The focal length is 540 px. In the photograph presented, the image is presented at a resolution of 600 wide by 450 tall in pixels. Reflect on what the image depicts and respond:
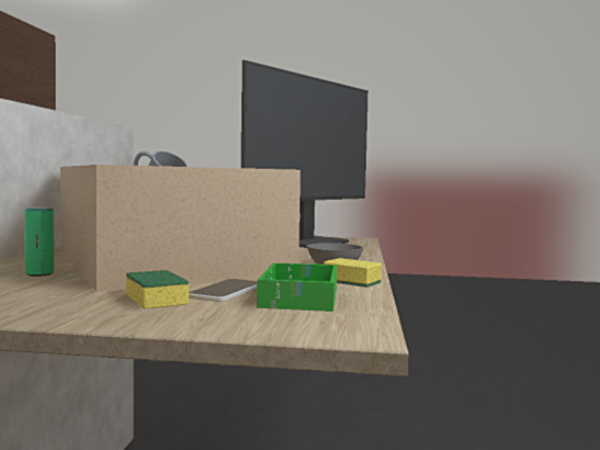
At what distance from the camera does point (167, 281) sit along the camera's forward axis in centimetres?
85.1

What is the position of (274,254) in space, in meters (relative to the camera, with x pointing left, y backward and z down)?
(0.051, -1.107, 0.059)

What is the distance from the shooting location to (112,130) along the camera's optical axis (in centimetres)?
179.2

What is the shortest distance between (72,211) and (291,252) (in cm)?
51.1

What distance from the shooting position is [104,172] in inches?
36.67

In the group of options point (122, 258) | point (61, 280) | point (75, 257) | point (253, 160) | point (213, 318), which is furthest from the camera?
point (253, 160)

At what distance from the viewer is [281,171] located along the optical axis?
43.22 inches

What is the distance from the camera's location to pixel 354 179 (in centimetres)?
186.7

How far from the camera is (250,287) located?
3.196 ft

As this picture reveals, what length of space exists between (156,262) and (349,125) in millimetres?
1016

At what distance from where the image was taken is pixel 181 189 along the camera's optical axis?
3.282ft

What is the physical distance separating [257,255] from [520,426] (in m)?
1.70

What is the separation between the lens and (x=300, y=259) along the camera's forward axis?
135.9cm

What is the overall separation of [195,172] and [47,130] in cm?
64.4

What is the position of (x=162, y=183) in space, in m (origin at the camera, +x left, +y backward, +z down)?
(0.249, -0.982, -0.075)

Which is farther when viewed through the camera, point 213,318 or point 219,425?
point 219,425

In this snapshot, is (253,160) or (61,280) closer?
(61,280)
